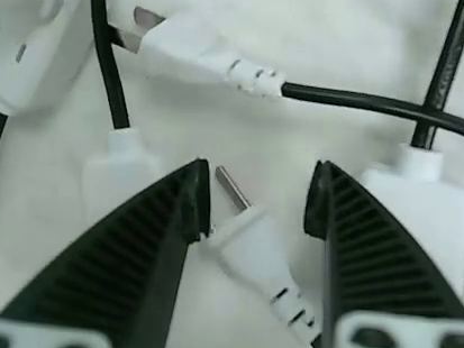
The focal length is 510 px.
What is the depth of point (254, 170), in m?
0.154
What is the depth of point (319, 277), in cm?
15.3
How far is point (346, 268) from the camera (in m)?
0.094
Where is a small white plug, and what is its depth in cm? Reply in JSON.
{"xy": [123, 173], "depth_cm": 14.5}
